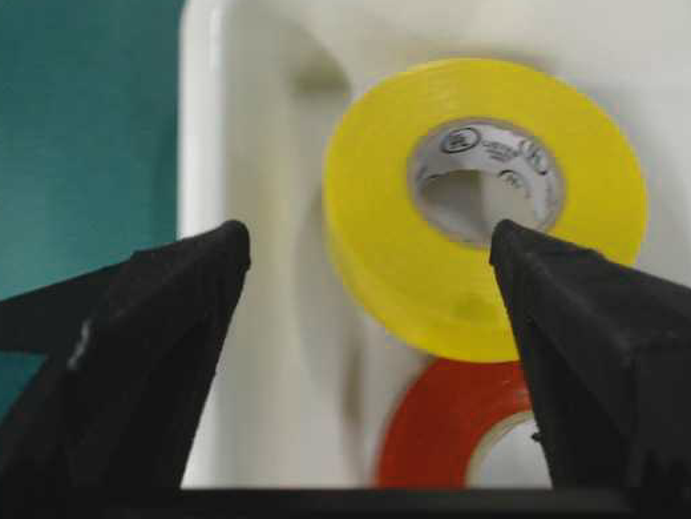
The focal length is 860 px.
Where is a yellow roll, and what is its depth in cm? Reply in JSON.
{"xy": [425, 282], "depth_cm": 18.2}
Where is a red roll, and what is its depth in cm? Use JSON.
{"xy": [457, 399], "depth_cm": 19.4}
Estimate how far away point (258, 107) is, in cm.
20.4
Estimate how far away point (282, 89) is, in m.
0.220
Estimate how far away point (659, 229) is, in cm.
23.1
